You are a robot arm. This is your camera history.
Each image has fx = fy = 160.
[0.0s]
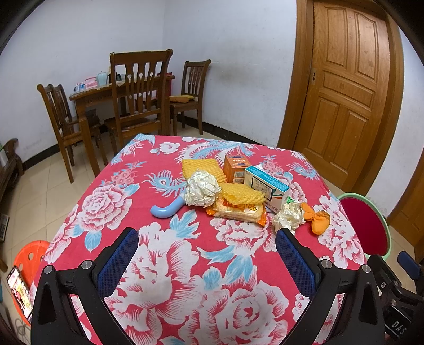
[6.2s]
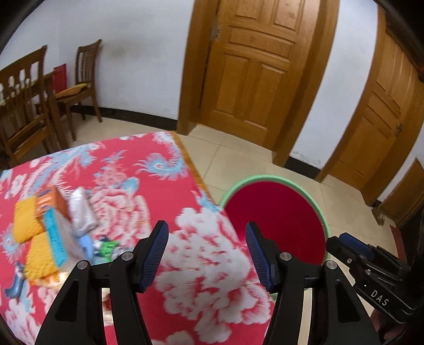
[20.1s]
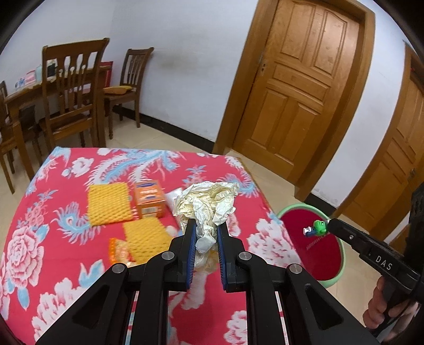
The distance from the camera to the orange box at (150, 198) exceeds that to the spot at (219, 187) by 10 centimeters.
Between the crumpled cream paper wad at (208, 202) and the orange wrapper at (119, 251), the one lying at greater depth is the orange wrapper.
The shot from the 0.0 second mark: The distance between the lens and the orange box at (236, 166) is 30 centimeters.
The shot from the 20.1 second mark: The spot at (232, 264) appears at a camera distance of 7 centimeters.
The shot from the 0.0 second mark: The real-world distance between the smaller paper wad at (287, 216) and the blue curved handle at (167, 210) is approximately 18 centimeters.
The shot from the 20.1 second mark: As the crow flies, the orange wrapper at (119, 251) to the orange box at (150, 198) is 9 centimeters.
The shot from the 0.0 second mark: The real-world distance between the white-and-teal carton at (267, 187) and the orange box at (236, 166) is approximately 8 centimeters.
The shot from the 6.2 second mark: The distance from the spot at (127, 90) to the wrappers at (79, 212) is 152 centimeters.
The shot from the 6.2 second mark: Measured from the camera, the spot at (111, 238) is 18 centimeters away.
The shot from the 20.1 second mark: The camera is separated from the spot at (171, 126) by 162 centimeters.
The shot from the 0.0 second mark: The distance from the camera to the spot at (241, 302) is 15 centimeters.
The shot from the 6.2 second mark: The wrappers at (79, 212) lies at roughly 17 centimeters from the camera.
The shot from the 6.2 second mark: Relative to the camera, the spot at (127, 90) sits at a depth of 124 centimeters.
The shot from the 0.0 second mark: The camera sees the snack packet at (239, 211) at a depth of 24 centimeters.
